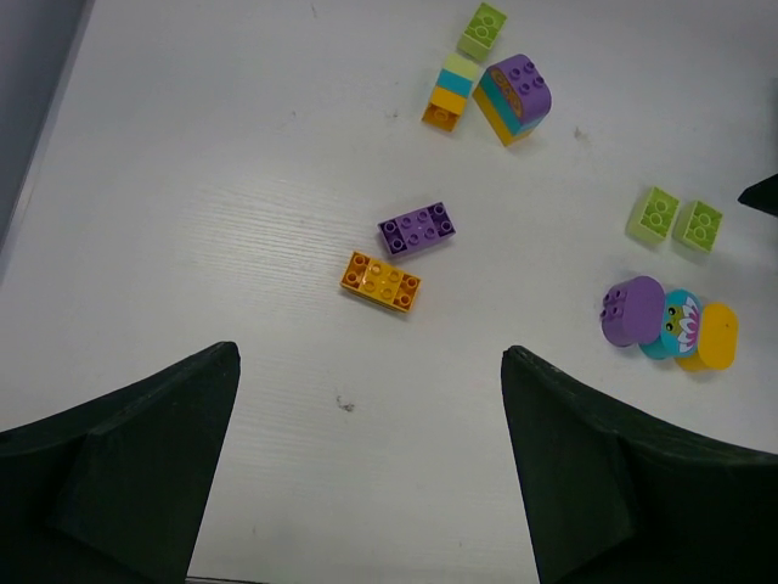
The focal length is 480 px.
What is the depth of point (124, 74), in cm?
41.8
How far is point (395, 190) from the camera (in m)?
0.44
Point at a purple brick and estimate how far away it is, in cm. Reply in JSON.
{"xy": [422, 228], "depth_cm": 41.2}
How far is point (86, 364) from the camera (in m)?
0.37
